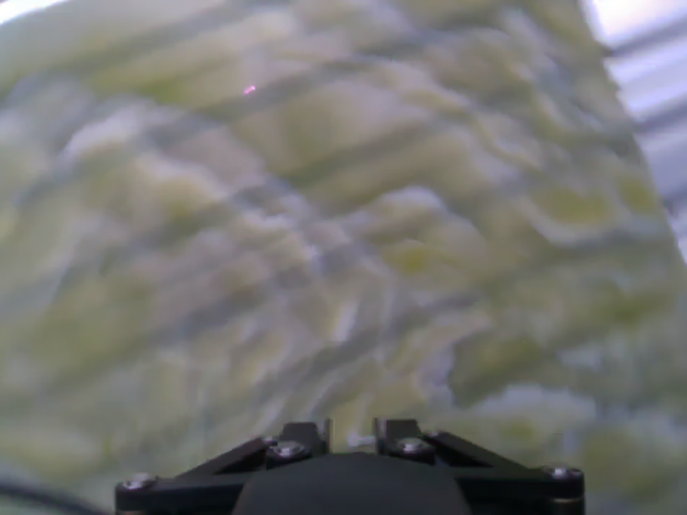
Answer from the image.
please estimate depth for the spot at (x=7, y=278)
28.2 centimetres
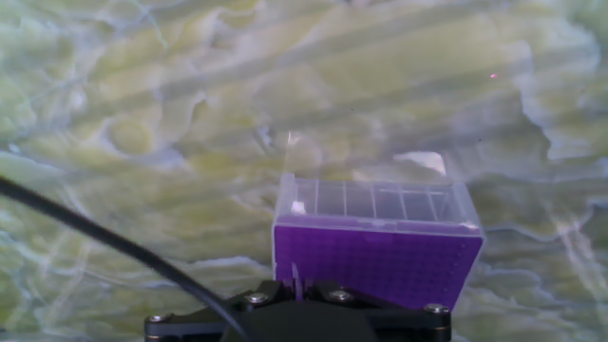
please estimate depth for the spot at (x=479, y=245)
24.8 centimetres
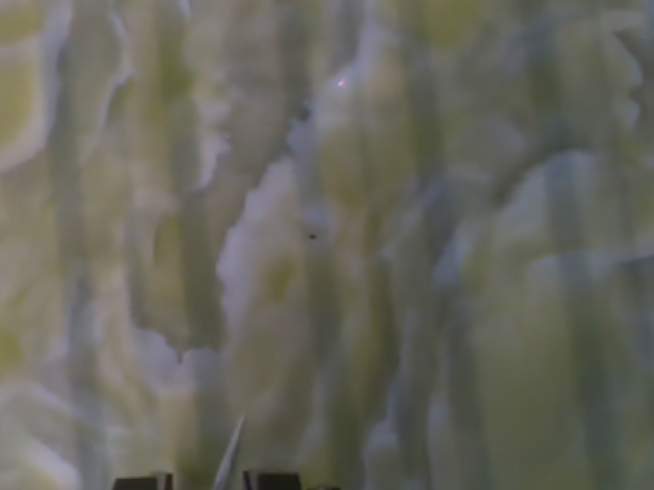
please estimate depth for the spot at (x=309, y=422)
27.4 centimetres
